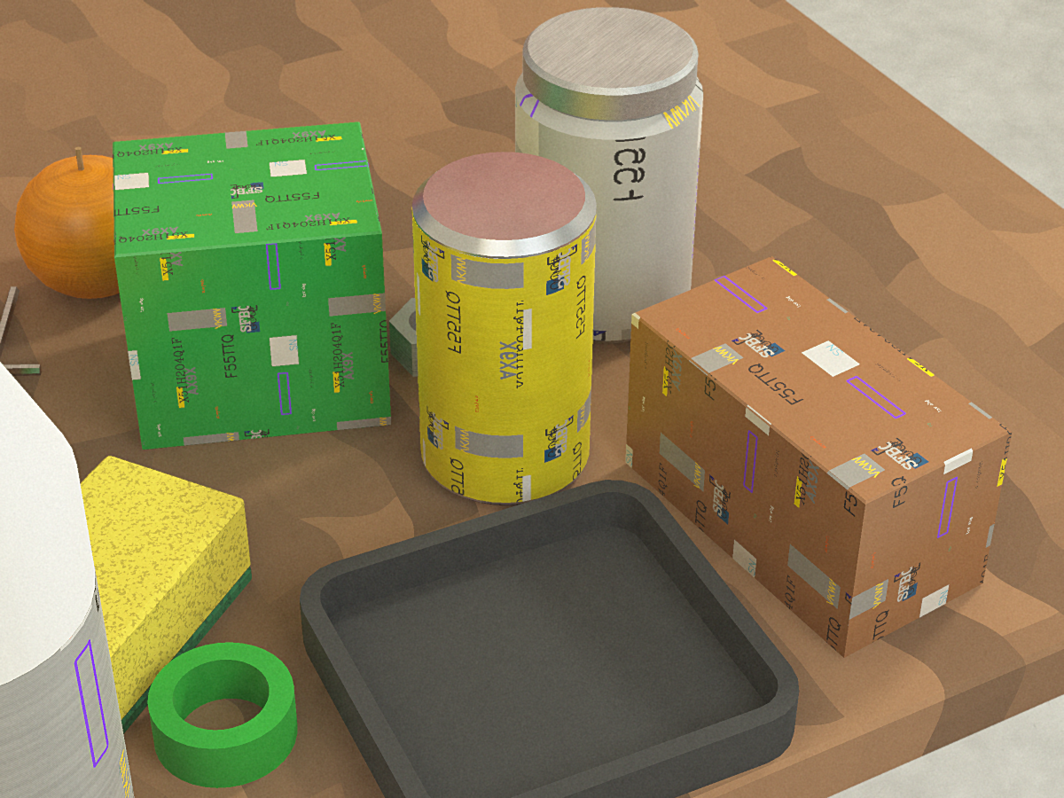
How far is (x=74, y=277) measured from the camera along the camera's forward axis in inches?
34.22

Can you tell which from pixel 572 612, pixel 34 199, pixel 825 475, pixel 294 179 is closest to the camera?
pixel 825 475

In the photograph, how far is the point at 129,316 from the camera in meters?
0.78

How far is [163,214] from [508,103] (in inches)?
11.40

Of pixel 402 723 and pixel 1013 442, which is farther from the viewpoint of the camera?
pixel 1013 442

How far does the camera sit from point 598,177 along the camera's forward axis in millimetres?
817

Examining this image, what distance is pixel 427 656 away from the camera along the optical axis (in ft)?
2.38

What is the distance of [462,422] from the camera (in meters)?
0.77

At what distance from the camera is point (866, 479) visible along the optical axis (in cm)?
69.4

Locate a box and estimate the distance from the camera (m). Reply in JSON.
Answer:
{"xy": [813, 451], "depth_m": 0.705}

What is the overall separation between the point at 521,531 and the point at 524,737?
0.09m

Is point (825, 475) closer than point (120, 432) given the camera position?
Yes

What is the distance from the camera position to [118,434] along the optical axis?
2.711 ft

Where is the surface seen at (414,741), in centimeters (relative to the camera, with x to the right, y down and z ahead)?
(-3.9, 11.5, 69.5)

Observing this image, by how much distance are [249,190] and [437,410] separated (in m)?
0.11

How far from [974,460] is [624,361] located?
19.5 cm

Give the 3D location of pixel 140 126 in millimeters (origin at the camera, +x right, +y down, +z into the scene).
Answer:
(-191, -133, 1011)

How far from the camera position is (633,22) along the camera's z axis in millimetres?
838
